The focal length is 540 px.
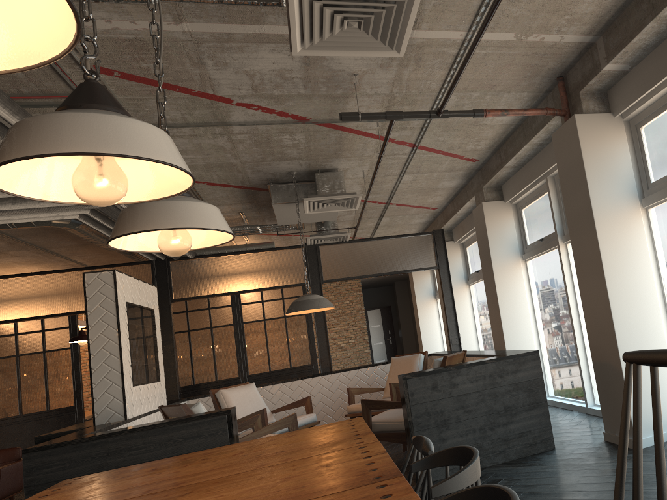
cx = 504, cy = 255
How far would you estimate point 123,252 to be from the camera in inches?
275

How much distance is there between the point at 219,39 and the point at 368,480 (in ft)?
10.1

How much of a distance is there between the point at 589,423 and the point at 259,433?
2.95m

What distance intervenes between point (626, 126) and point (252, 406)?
16.5 feet

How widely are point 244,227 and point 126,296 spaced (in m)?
2.42

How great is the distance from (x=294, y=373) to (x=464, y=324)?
288 centimetres

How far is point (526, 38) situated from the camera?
3.94 meters

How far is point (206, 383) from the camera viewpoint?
8.32 metres

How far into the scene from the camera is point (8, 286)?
22.6 ft

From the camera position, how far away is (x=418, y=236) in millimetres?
8727

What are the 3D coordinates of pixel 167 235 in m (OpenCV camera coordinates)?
(-1.09, -0.06, 1.75)

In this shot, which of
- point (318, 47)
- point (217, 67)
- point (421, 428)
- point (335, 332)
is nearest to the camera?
point (318, 47)

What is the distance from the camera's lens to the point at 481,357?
17.8 ft

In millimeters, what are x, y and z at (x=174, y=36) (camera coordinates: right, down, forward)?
(-1968, -1304, 3219)

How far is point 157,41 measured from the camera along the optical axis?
1.89 meters

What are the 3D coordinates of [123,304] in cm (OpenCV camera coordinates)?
(-339, 43, 481)

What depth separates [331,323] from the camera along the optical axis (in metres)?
12.6

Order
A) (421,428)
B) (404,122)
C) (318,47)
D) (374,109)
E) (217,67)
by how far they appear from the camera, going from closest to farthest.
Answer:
1. (318,47)
2. (217,67)
3. (421,428)
4. (374,109)
5. (404,122)

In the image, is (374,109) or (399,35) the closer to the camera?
(399,35)

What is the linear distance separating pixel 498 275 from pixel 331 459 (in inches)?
209

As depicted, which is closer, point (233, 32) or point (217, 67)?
point (233, 32)

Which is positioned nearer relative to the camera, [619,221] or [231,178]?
[619,221]

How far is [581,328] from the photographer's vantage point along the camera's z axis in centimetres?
587
